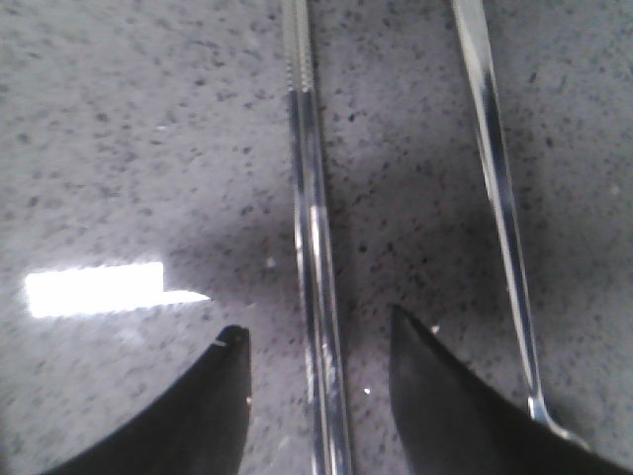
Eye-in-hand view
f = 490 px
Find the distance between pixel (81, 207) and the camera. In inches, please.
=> 6.0
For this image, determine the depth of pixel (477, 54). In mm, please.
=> 150
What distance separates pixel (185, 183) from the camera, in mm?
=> 153
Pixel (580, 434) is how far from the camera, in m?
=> 0.167
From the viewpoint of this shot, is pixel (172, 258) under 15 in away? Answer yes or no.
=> Yes
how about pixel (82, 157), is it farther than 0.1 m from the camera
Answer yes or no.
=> Yes
